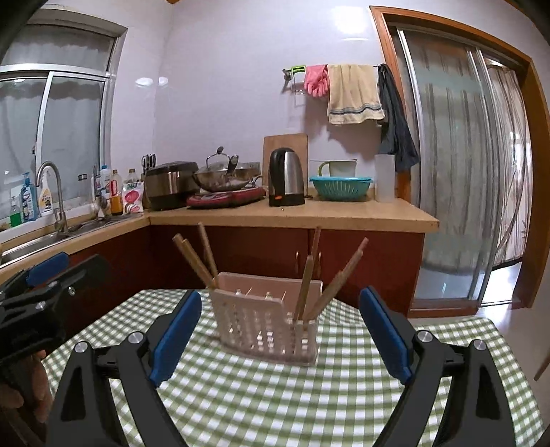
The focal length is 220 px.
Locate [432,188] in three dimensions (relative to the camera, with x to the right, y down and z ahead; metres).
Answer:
(1.028, -0.239, 1.156)

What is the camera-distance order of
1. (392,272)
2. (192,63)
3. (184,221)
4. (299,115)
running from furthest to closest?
1. (192,63)
2. (299,115)
3. (184,221)
4. (392,272)

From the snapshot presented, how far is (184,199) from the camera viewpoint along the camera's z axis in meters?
1.05

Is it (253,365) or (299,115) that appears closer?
(253,365)

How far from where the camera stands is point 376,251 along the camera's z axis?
2.017 feet

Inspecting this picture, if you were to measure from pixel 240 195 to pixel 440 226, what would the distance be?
4.199 ft

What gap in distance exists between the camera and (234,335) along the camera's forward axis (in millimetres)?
345

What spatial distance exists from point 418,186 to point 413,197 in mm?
70

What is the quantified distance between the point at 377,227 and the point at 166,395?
0.64 metres

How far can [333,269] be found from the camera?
2.206 feet

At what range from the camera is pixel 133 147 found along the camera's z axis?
4.259 feet

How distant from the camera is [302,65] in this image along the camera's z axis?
978 mm

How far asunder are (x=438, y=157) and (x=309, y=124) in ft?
2.91

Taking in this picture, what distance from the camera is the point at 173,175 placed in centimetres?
98.8

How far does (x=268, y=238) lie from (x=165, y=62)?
1.81 meters

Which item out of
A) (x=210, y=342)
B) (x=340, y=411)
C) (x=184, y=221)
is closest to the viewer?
(x=340, y=411)

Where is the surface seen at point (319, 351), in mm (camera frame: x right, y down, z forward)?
(82, 237, 354)

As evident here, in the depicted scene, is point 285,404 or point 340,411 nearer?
point 340,411

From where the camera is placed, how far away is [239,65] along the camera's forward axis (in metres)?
1.15

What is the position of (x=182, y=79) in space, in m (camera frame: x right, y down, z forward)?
(-0.707, -1.104, 1.305)

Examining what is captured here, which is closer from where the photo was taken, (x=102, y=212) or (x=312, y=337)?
(x=312, y=337)

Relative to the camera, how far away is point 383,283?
628mm

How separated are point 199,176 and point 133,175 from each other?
1.734 ft
